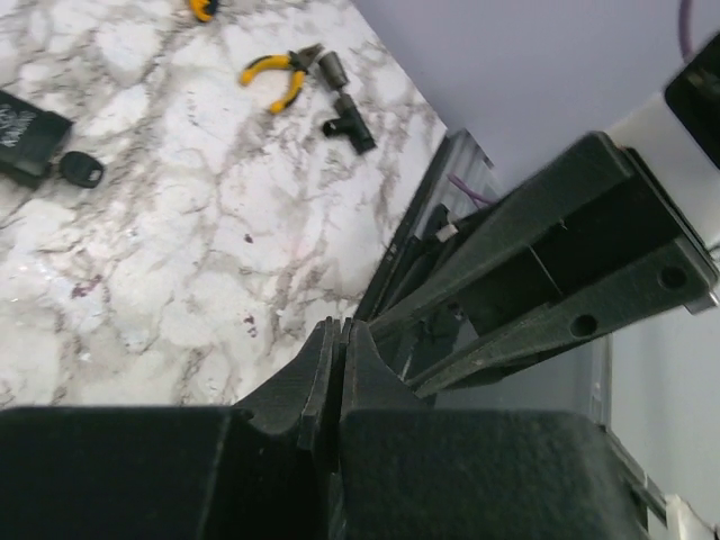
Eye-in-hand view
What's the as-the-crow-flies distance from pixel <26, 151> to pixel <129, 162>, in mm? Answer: 80 mm
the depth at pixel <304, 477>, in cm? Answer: 6.3 cm
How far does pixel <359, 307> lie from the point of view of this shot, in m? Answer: 0.497 m
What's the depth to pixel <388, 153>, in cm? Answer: 62.0 cm
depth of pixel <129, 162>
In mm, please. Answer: 365 mm
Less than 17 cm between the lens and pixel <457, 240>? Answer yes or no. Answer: no
